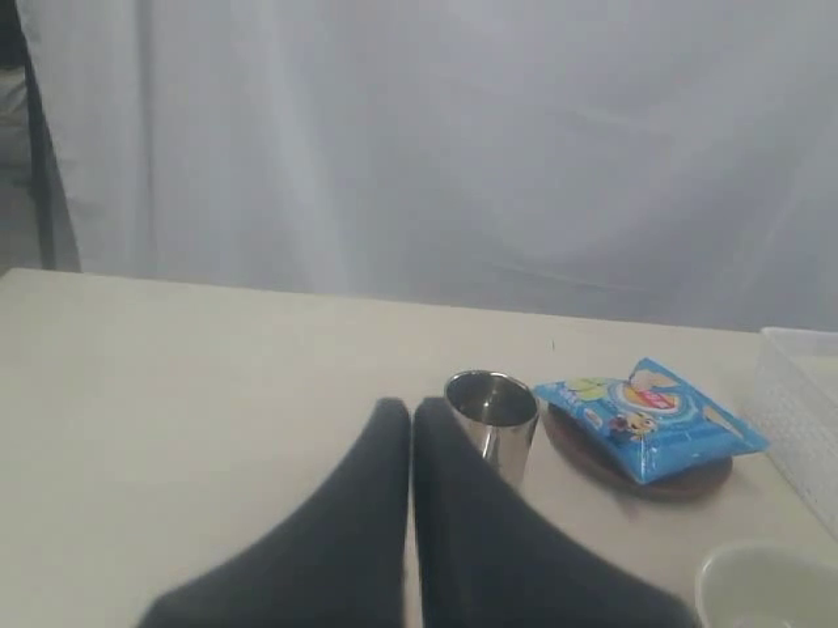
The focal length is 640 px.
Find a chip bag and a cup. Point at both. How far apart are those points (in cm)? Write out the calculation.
Chip bag: pixel (648, 419), depth ~ 50.6 cm
Cup: pixel (494, 410), depth ~ 48.3 cm
Gap in the image plane ~ 12.3 cm
Depth gap = 50.6 - 48.3 = 2.3 cm
Straight-line distance = sqrt(gap in the image plane**2 + depth gap**2) = sqrt(12.3**2 + 2.3**2) = 12.5 cm
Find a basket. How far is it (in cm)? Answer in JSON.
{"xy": [805, 394], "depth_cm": 53.3}
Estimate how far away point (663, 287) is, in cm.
118.9
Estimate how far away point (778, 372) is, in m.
0.57
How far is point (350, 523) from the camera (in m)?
0.07
